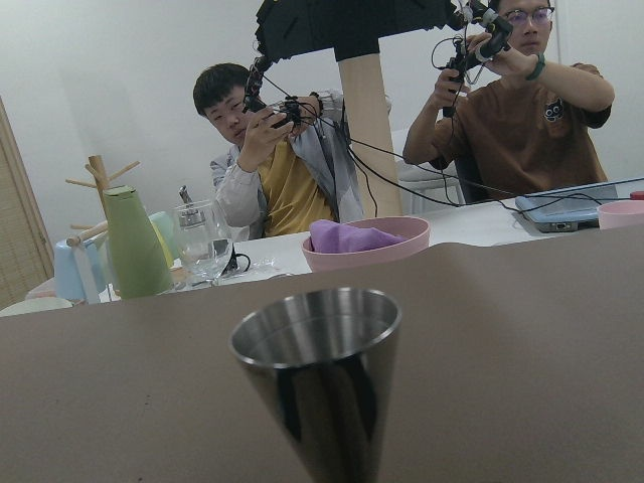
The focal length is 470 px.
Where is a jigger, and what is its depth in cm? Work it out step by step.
Pixel: (345, 336)
Opposite edges: (296, 452), (321, 290)
Size in the image = sqrt((321 - 296)^2 + (452 - 290)^2) = 164 px
Physical size ≈ 4.8 cm
Depth = focal length * physical size / size in the image = 470 * 4.8 / 164 = 13.8 cm
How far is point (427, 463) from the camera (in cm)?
22.7
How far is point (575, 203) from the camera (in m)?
0.92
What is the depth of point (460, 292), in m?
0.42
